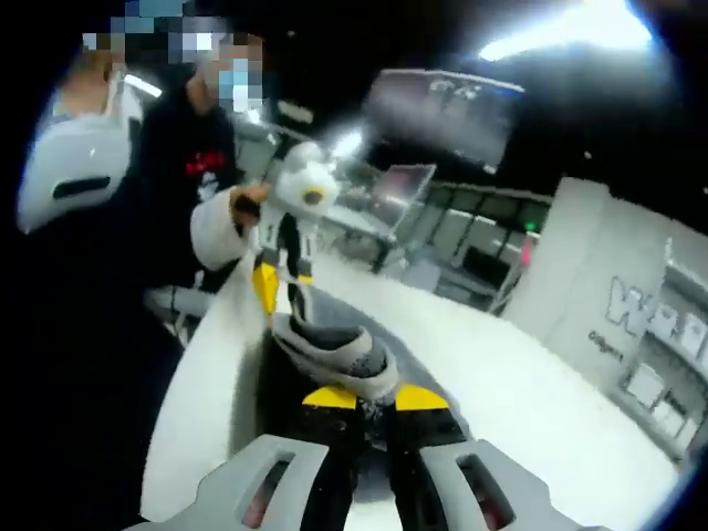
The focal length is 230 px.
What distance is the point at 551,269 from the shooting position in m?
2.09

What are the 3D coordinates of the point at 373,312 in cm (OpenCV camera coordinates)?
(1.0, 7.3, 45.4)

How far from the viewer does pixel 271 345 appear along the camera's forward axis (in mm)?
238

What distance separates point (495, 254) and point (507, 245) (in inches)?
11.18

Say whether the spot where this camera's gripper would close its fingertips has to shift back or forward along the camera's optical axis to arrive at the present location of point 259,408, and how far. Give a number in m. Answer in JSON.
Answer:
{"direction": "forward", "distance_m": 0.028}

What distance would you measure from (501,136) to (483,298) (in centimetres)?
246.7

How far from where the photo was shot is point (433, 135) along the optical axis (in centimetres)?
62.4

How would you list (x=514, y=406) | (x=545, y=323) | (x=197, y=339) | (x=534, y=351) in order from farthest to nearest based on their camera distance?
(x=545, y=323)
(x=534, y=351)
(x=514, y=406)
(x=197, y=339)

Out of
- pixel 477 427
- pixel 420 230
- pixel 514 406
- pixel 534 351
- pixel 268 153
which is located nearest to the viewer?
pixel 477 427

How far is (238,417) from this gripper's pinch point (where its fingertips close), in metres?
0.12

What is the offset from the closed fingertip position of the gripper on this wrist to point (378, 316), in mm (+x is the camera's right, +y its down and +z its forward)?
(9, 25, 314)

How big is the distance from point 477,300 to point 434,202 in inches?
129.86

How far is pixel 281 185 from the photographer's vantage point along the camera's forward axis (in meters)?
0.24

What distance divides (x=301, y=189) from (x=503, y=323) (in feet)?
3.39

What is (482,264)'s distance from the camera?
320.8 centimetres

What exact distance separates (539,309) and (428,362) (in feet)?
8.46

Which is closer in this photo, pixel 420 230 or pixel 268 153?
pixel 268 153

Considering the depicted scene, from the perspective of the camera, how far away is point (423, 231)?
5.33 metres

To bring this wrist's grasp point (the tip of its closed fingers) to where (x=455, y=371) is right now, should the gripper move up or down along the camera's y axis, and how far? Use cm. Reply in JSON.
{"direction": "down", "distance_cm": 10.7}

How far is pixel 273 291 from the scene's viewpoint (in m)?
0.23

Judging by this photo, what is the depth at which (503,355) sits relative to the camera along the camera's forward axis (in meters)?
0.52

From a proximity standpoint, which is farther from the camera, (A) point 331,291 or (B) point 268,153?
(B) point 268,153

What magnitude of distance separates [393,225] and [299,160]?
0.45m

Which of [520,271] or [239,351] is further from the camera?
[520,271]

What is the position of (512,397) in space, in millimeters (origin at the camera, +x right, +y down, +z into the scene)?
(260, 222, 323)

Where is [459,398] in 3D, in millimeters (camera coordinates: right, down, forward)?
(128, 173, 278)

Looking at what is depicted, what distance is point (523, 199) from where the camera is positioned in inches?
127.10
